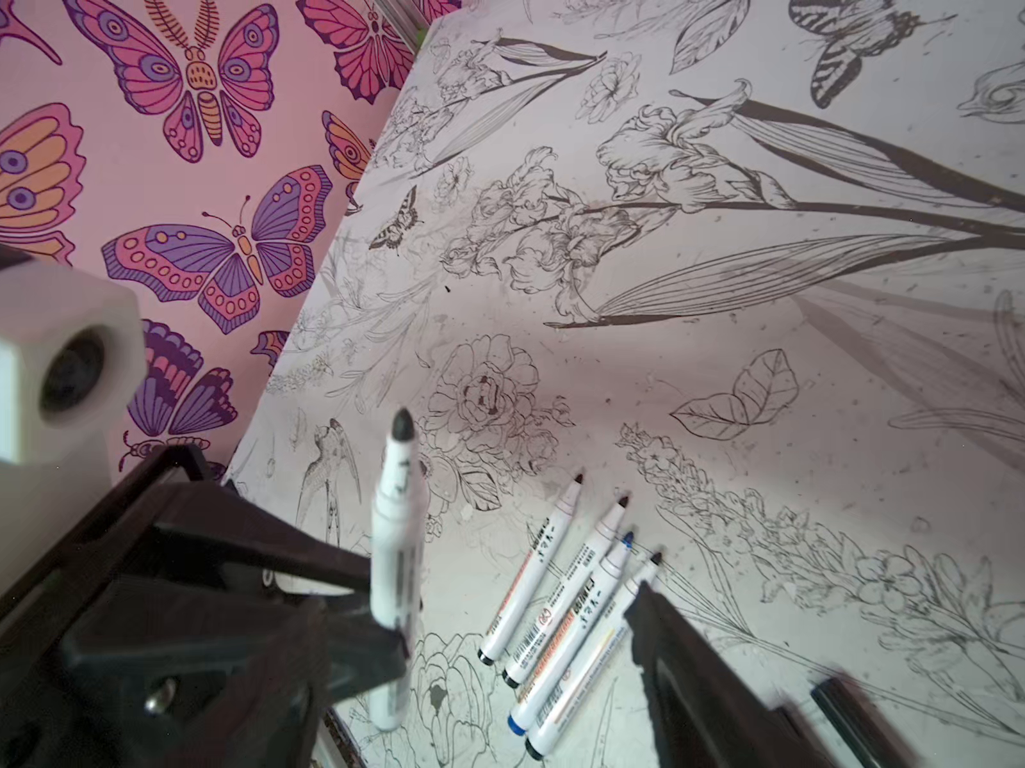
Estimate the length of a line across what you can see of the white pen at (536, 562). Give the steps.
Physical span ≈ 12.7 cm
Opposite edges: (484, 663), (582, 475)
Apparent span = √((582 - 484)² + (663 - 475)²) = 212 px
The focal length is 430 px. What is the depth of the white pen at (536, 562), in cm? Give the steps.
Depth = focal length · physical span / apparent span = 430 · 12.7 / 212 = 25.8 cm
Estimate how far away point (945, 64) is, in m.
0.233
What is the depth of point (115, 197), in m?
0.491
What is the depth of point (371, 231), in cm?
54.1
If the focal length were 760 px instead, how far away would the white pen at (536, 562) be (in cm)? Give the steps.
Depth = focal length · physical span / apparent span = 760 · 12.7 / 212 = 45.5 cm
